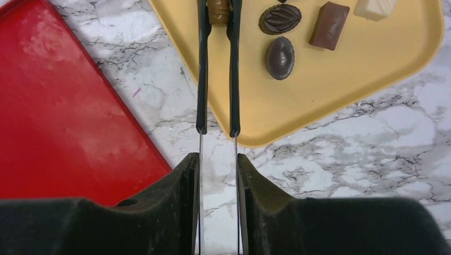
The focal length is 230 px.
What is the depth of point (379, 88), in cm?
22.5
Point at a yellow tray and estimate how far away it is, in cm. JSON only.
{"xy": [387, 48], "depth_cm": 22.0}
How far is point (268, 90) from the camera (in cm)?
23.0
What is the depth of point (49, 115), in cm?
23.0
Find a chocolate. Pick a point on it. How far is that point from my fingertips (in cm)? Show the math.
Where the fingertips would meet: pixel (218, 158), depth ≈ 14.9 cm
Chocolate: pixel (332, 16), depth ≈ 19.3 cm
Forward = object depth − fingertip depth = 19.3 − 14.9 = 4.4 cm
Right of the fingertips ≈ 9.4 cm
Down from the fingertips ≈ -11.4 cm
Total distance = √(forward² + right² + down²) = √(4.4² + 9.4² + (-11.4)²) = 15.4 cm
